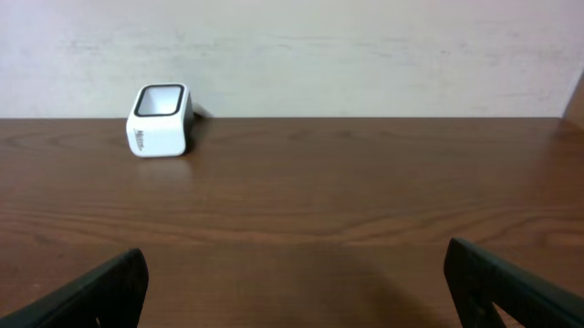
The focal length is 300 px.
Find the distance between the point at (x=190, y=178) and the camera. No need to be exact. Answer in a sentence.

In this image, the depth of the point at (x=190, y=178) is roughly 43 cm.

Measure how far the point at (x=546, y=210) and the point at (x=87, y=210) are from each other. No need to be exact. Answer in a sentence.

The direct distance between the point at (x=546, y=210) and the point at (x=87, y=210) works out to 57 cm.

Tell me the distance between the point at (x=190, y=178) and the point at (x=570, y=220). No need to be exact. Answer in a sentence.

The distance from the point at (x=190, y=178) to the point at (x=570, y=220) is 48 cm.

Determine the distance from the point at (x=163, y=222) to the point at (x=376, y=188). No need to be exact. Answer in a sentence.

The estimated distance from the point at (x=376, y=188) to the point at (x=163, y=222) is 27 cm.

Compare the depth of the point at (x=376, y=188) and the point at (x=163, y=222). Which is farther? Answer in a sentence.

Of the point at (x=376, y=188) and the point at (x=163, y=222), the more remote from the camera is the point at (x=376, y=188).

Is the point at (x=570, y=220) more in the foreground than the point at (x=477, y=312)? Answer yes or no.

No.

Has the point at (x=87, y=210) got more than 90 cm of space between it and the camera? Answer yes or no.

No.

